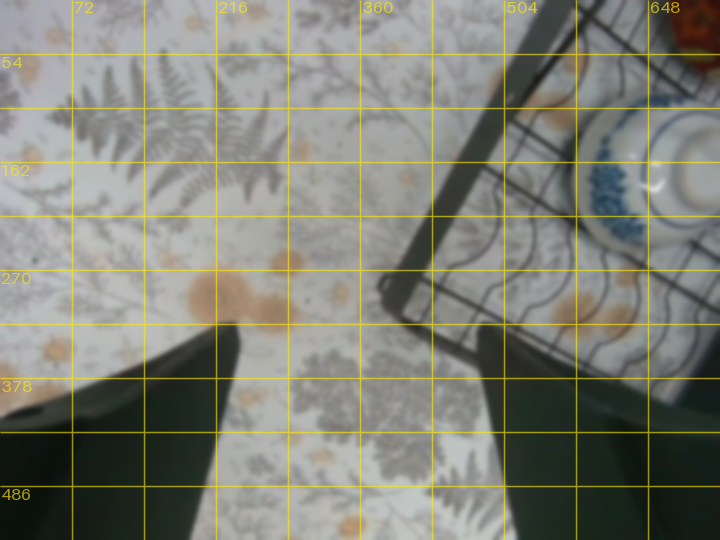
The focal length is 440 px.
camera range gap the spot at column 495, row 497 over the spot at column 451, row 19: 6 cm
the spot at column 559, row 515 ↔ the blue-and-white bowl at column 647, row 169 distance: 27 cm
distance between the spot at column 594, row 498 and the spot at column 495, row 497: 34 cm
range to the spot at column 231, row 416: 33 cm
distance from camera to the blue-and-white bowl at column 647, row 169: 28 cm
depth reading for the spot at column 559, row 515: 9 cm
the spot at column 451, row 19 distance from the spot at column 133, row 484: 34 cm
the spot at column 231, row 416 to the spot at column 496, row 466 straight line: 22 cm
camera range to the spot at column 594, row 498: 8 cm
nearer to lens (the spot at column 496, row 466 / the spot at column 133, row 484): the spot at column 133, row 484
